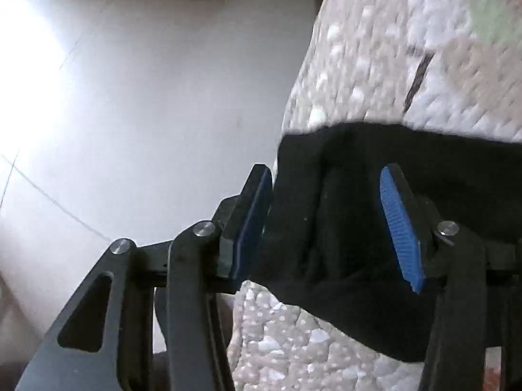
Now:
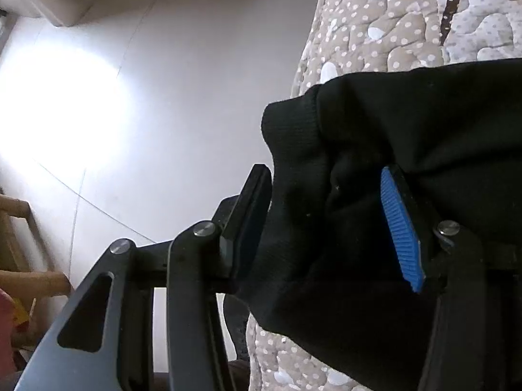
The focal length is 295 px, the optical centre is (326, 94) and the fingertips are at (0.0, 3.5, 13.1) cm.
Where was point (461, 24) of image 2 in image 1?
[420, 101]
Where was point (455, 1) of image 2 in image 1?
[418, 84]
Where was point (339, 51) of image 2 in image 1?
[328, 100]
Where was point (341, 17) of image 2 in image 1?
[331, 75]
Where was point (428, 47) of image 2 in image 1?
[395, 113]
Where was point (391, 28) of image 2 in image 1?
[371, 93]
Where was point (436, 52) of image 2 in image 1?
[399, 118]
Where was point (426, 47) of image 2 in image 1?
[393, 113]
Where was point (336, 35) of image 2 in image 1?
[326, 86]
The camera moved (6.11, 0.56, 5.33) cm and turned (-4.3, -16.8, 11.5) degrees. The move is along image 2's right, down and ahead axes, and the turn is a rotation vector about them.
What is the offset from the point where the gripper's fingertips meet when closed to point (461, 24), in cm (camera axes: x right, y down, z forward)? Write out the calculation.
In image 1: (420, 101)
Lens distortion: too large to triangulate
Estimated depth ≈ 13.7 cm
Right of the camera ≈ 6.9 cm
Down from the camera ≈ -3.6 cm
Offset = (right, down, depth) - fingertips = (6.9, -3.6, 13.7) - (0.0, 3.5, 13.1) = (6.9, -7.1, 0.6) cm
Between the fingers? no
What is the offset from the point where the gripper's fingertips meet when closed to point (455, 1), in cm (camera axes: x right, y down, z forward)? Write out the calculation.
In image 1: (418, 84)
Lens distortion: too large to triangulate
Estimated depth ≈ 14.2 cm
Right of the camera ≈ 6.9 cm
Down from the camera ≈ -5.0 cm
Offset = (right, down, depth) - fingertips = (6.9, -5.0, 14.2) - (0.0, 3.5, 13.1) = (6.9, -8.5, 1.1) cm
Between the fingers? no
